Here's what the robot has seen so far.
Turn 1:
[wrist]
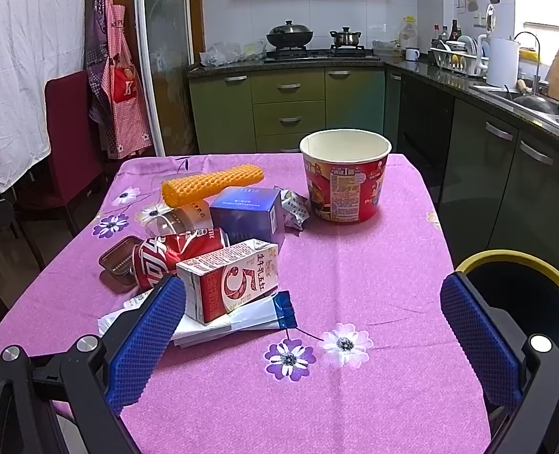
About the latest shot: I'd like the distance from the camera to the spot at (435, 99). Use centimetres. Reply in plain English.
115.1 centimeters, roughly.
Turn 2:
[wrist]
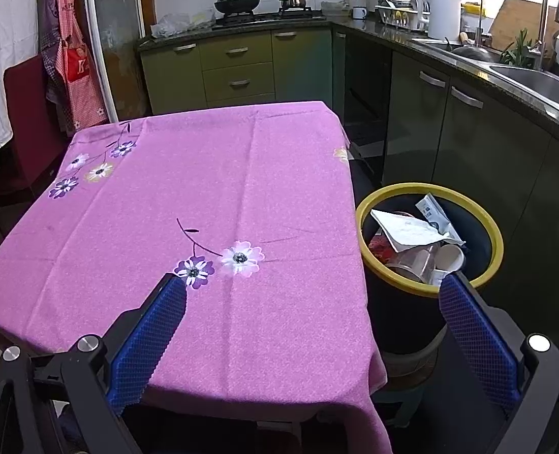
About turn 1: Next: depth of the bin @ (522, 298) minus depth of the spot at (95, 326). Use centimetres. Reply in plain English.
Just about 8.6 centimeters.
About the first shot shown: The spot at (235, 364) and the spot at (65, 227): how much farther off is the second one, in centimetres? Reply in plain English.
I'd say 114.6 centimeters.
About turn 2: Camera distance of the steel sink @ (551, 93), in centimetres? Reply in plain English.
Looks like 66.7 centimeters.
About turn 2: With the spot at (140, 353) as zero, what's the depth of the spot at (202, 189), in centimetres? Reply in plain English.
Estimated 37.8 centimeters.
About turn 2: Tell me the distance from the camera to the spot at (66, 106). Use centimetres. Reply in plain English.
The camera is 119.1 centimeters from the spot at (66, 106).
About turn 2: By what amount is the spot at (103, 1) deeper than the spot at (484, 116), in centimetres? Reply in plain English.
by 47.5 centimeters
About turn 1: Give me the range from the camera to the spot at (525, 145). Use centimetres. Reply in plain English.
The depth is 62.3 centimeters.
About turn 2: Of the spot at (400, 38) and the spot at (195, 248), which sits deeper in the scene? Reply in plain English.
The spot at (400, 38) is farther.
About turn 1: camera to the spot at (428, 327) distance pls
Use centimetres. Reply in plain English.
28.6 centimeters or so.
